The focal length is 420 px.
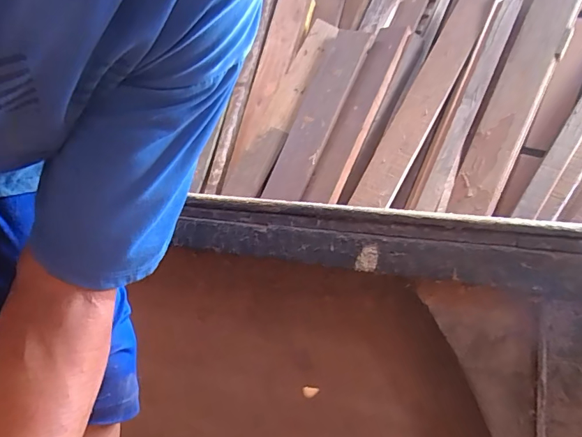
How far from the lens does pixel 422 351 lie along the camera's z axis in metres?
0.61

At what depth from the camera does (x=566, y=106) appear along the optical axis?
1.18 metres

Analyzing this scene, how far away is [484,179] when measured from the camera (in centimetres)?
118.2

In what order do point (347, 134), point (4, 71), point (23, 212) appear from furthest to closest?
point (347, 134) → point (23, 212) → point (4, 71)

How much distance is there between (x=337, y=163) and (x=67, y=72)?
111.9cm

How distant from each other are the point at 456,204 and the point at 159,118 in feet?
3.57

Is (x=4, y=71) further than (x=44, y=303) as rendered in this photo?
No

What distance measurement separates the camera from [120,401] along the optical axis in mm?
406

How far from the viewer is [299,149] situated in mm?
1377

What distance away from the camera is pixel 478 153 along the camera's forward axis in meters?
1.20

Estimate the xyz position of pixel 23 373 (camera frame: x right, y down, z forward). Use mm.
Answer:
(-202, 117, 314)

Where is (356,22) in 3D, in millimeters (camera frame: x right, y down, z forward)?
(236, -700, 1487)

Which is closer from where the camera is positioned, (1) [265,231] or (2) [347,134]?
(1) [265,231]

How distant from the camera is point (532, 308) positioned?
517 millimetres

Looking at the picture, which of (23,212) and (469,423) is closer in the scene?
(23,212)

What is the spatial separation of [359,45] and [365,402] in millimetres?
1116

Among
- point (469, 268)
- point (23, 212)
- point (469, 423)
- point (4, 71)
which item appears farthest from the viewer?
point (469, 423)

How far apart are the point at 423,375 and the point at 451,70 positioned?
3.270 feet

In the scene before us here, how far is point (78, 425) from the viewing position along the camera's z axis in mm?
333

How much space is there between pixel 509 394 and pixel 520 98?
0.93 m

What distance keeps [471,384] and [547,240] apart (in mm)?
217

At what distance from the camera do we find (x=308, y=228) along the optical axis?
1.918ft

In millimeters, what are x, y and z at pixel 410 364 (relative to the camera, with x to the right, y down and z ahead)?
(180, 219, 624)
